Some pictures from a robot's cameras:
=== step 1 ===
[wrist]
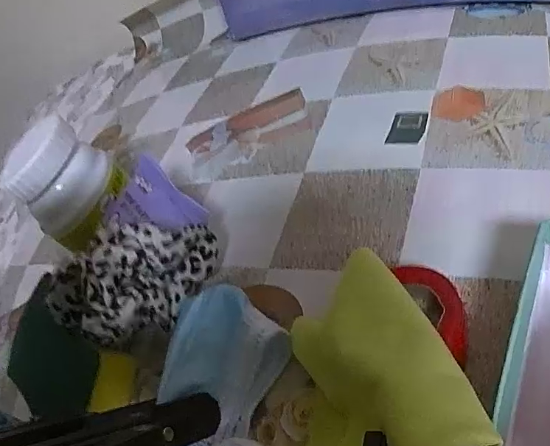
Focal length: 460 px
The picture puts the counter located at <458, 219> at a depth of 18.9cm.
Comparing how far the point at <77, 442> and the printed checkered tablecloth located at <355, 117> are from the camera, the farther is the printed checkered tablecloth located at <355, 117>.
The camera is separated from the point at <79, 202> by 23.4cm.
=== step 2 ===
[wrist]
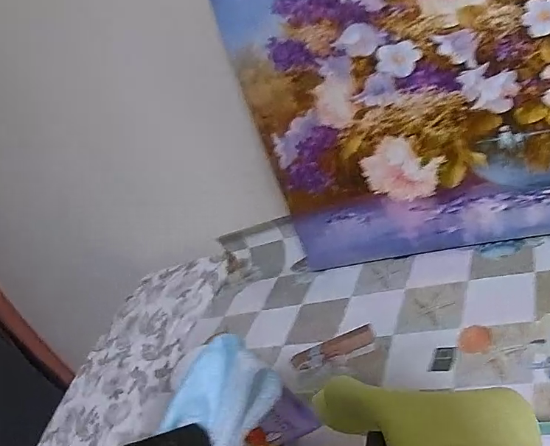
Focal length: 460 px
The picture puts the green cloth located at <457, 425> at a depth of 10.1cm.
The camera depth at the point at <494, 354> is 31.8cm.
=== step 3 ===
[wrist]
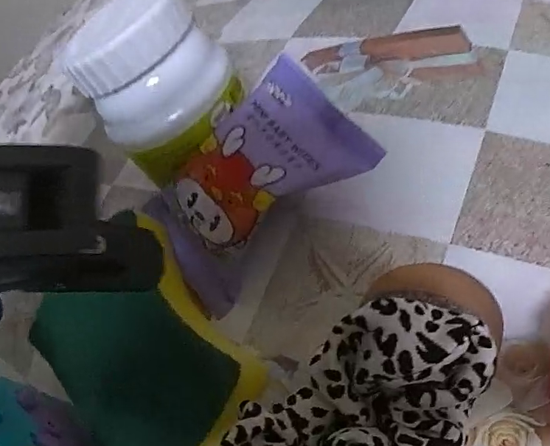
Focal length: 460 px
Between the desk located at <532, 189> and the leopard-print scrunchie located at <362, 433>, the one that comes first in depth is the leopard-print scrunchie.
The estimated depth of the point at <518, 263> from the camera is 14.6cm.
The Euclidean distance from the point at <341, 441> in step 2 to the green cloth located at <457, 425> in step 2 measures 26.6cm.
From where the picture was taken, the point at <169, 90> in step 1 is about 41.6cm away.
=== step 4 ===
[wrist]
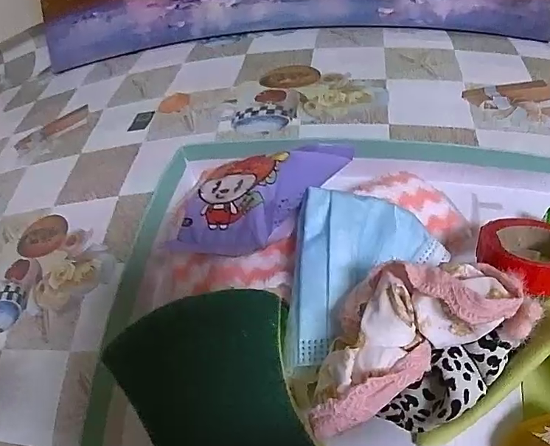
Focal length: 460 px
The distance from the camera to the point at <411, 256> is 20.7cm.
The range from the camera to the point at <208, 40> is 47.4cm.
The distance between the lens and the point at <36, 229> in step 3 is 8.8cm.
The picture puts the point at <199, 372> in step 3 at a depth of 13.9cm.
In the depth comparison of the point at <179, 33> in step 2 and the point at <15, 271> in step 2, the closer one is the point at <179, 33> in step 2.
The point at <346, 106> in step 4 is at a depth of 35.0cm.
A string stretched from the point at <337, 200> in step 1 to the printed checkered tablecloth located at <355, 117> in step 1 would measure 6.3cm.
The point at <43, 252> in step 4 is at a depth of 31.3cm.
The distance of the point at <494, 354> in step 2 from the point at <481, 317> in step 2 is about 4.4cm.
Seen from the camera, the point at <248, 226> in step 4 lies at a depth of 18.8cm.
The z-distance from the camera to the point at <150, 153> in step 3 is 17.4cm.
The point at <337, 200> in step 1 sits 22.9cm from the camera.
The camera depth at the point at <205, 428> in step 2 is 19.3cm.
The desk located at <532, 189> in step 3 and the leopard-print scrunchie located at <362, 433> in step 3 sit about 11.7cm from each other.
